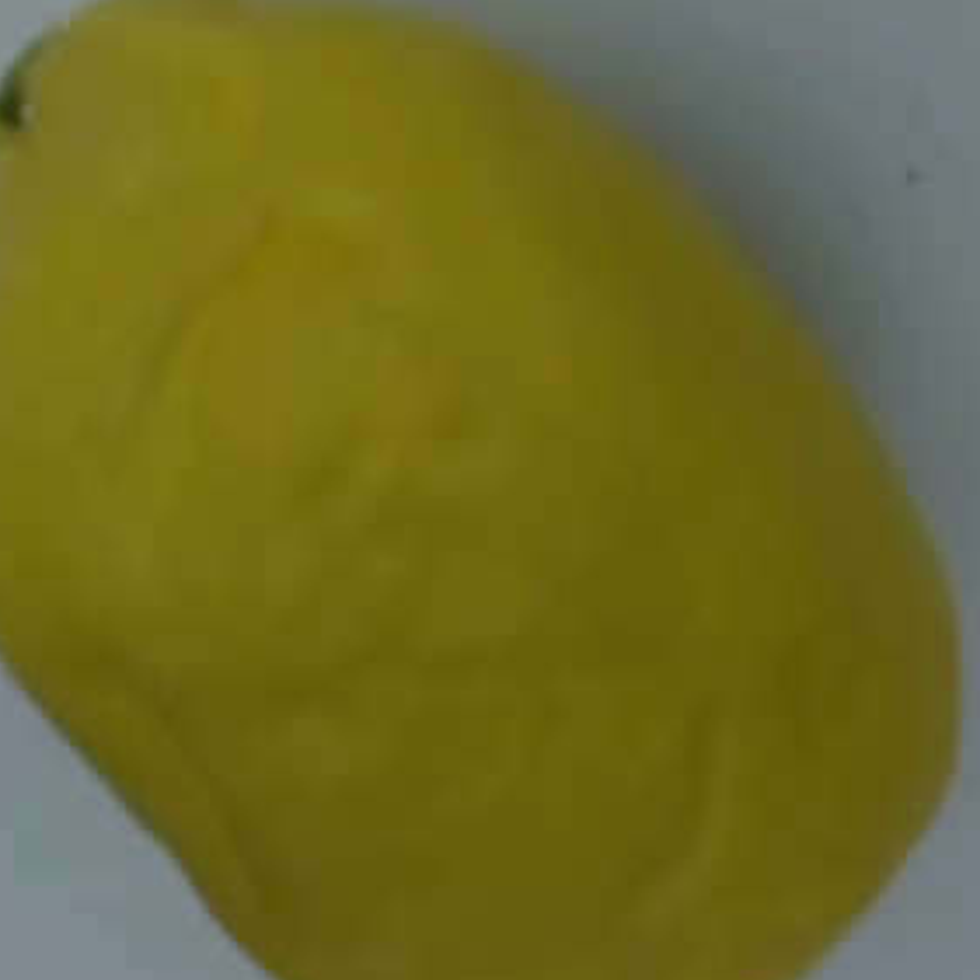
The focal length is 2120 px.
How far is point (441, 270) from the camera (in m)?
0.149
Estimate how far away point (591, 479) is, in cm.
14.8
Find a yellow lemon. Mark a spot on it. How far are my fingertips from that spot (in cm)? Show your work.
Where the fingertips would meet: at (511, 860), depth ~ 12.0 cm
Yellow lemon: at (430, 542), depth ~ 14.4 cm
Ahead = object depth - fingertip depth = 14.4 - 12.0 = 2.4 cm
Right of the fingertips ~ -0.5 cm
Down from the fingertips ~ -1.6 cm
Total distance = sqrt(ahead**2 + right**2 + down**2) = sqrt(2.4**2 + (-0.5)**2 + (-1.6)**2) = 2.9 cm
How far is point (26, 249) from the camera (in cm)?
15.8
